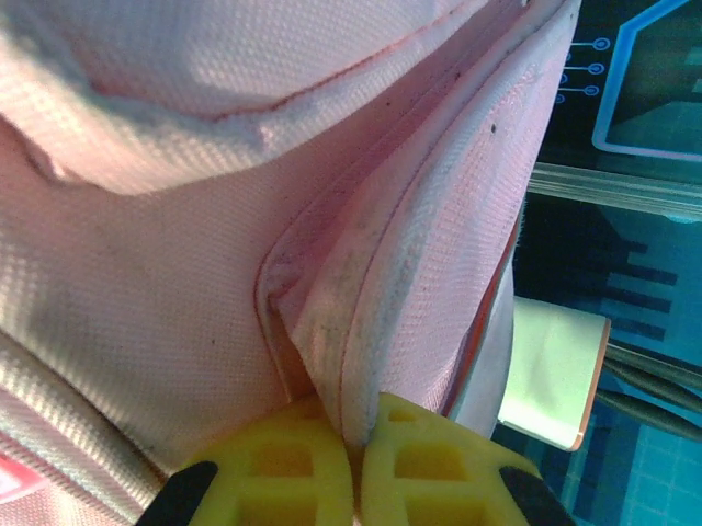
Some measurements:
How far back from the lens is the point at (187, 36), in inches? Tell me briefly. In camera coordinates, the point at (187, 36) has a depth of 2.1 inches.
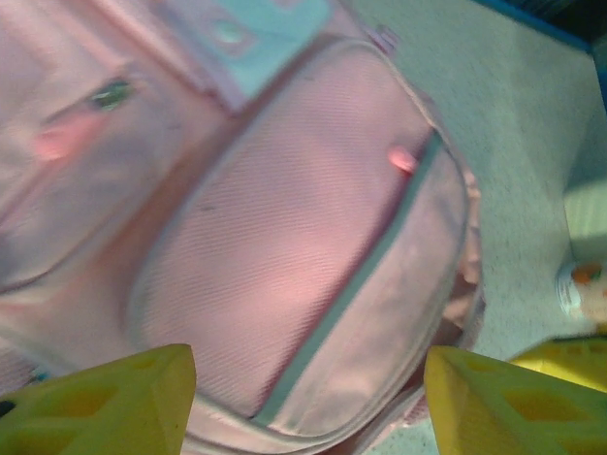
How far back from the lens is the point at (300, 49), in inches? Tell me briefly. In camera coordinates, the point at (300, 49) has a depth of 8.6 inches.
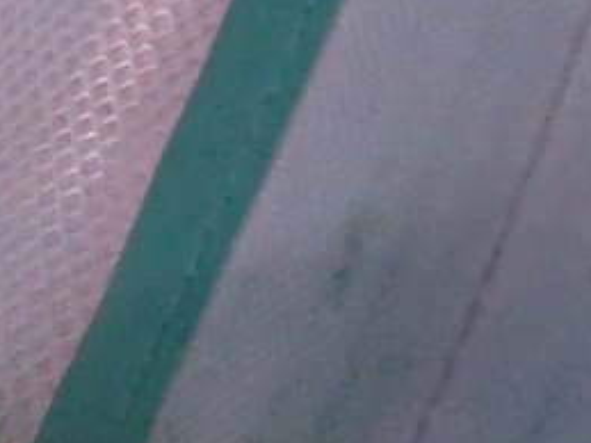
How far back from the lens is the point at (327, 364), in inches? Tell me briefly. In camera coordinates, the point at (327, 364) has a depth of 2.9 inches.
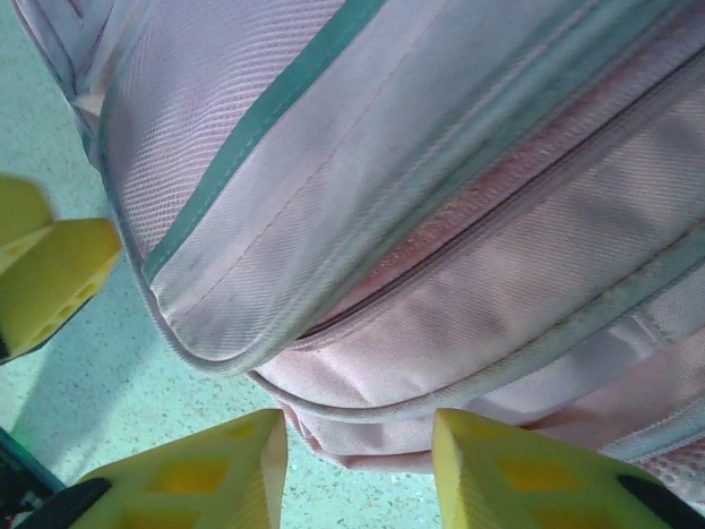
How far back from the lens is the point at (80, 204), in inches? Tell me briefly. In camera coordinates, the point at (80, 204) has a depth of 15.1 inches.
